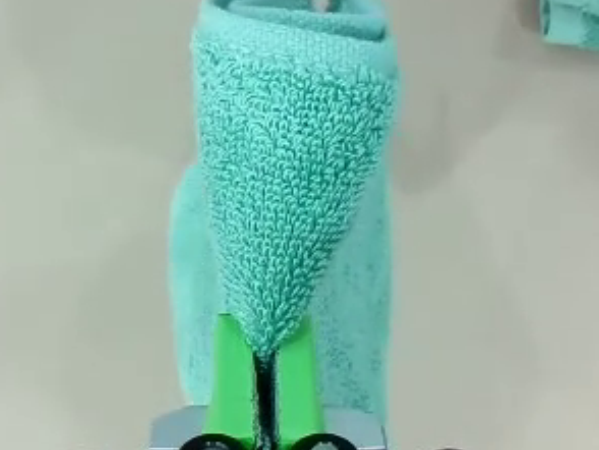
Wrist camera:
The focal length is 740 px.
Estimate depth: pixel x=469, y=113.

Around 40.0 centimeters

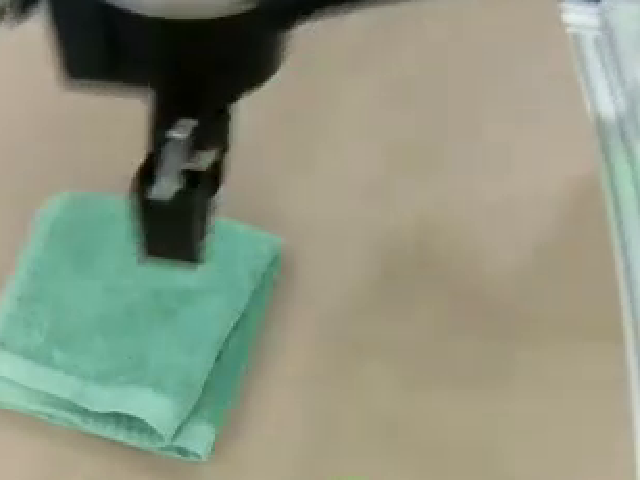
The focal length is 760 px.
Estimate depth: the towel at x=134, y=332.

Around 49.0 centimeters

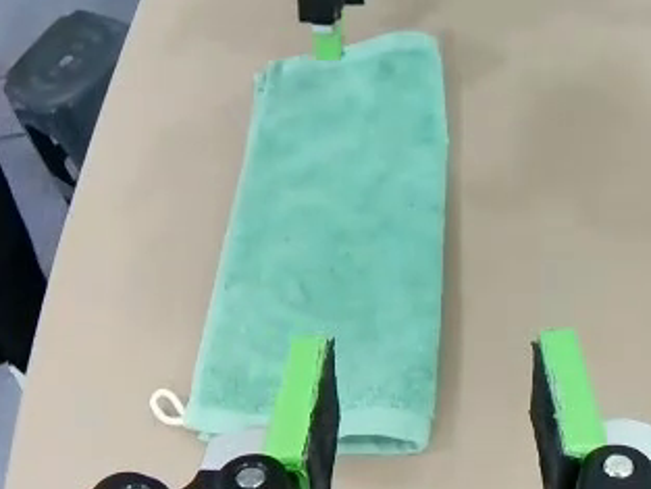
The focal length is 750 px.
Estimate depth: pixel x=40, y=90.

Around 141.4 centimeters

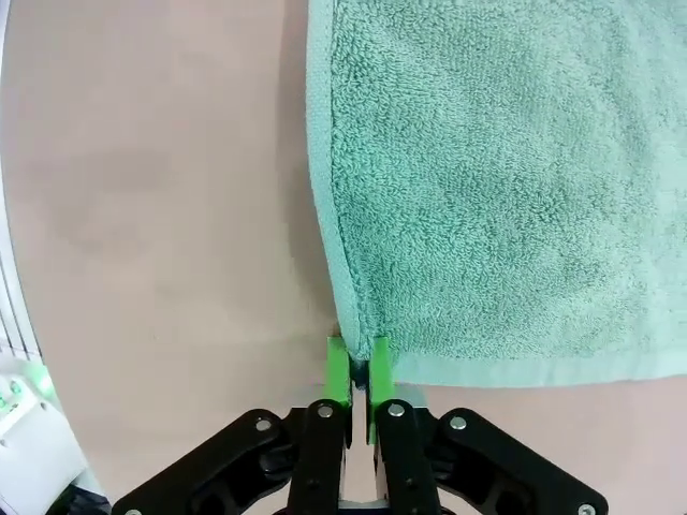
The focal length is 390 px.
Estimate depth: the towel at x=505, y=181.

Around 12.8 centimeters

